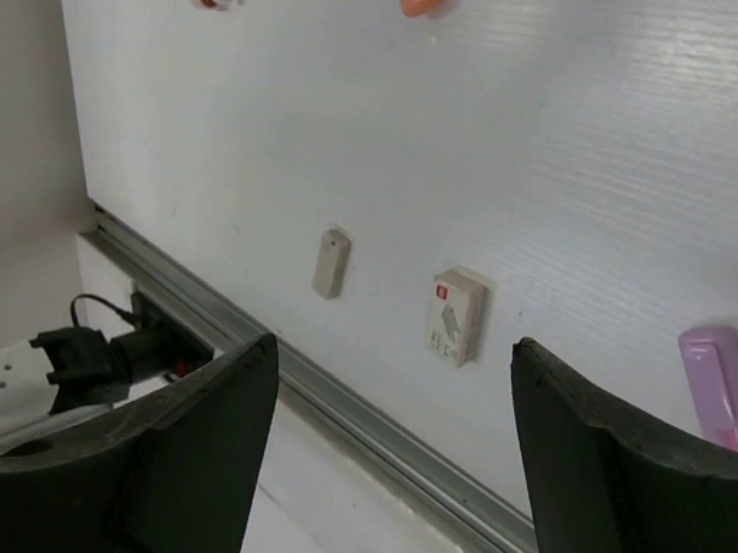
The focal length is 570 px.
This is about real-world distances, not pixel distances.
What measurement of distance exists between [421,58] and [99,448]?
1.008 feet

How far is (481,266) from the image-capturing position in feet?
1.116

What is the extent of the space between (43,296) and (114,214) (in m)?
0.220

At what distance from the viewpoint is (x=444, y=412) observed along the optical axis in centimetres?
39.8

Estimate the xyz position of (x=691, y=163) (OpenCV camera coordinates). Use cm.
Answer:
(14.3, -5.1, 23.9)

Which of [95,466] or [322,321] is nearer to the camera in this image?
[95,466]

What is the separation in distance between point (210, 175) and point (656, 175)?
0.422m

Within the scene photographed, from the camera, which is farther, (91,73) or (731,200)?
(91,73)

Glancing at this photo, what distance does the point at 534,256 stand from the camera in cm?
31.1

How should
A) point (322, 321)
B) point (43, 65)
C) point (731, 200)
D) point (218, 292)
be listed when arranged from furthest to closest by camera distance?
1. point (43, 65)
2. point (218, 292)
3. point (322, 321)
4. point (731, 200)

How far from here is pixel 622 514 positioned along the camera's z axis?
0.066 m

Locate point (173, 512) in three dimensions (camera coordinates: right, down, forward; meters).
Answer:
(-0.030, 0.036, 0.089)

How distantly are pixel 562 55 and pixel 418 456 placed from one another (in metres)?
0.303

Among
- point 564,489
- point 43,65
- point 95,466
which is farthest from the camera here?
point 43,65

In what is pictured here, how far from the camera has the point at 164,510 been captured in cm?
8.6

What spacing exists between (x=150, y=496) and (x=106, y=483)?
1.2 cm

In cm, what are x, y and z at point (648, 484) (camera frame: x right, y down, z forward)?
(3.0, 2.3, 5.9)

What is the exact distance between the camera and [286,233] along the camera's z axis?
48.7cm

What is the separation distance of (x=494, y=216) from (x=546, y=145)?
5.3 cm

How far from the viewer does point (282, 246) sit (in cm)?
49.5

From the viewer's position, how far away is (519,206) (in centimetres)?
31.0

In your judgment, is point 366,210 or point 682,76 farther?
point 366,210

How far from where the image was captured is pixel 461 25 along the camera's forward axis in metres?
0.309
